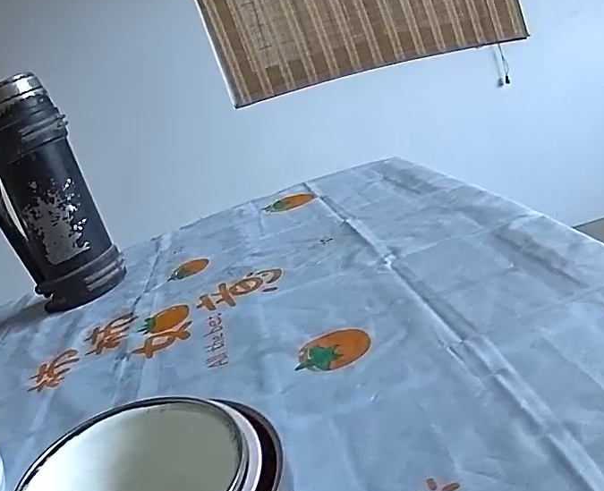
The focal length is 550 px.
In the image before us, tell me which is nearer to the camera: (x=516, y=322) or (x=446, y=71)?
(x=516, y=322)

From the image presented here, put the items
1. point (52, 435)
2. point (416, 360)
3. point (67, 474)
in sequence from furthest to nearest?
point (52, 435), point (416, 360), point (67, 474)

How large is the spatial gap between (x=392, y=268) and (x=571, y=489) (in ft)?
0.998

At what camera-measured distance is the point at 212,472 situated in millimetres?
223

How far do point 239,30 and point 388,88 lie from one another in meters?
0.582

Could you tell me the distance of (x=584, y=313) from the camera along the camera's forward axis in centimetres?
33.4

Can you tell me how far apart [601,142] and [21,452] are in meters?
2.415

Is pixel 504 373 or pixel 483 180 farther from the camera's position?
pixel 483 180

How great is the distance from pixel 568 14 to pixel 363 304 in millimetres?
2147

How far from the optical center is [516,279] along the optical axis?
409 mm

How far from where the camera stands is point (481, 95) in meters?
2.037

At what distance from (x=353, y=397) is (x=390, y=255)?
8.85 inches

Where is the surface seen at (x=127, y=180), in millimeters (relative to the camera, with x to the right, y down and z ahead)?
(-634, -260, 1961)

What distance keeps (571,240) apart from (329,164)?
5.365 ft

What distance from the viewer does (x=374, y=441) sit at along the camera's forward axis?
27.9 cm

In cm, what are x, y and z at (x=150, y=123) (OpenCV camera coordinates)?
(-53.6, -45.9, 192.3)

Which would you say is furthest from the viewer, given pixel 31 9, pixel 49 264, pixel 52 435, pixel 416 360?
pixel 31 9

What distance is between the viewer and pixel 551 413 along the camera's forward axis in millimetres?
257

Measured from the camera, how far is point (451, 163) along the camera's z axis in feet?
6.866

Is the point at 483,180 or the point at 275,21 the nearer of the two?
the point at 275,21

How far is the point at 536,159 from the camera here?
6.967ft

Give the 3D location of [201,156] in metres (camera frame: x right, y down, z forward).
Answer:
(-0.359, -0.333, 1.984)

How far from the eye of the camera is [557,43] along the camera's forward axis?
200.9 centimetres
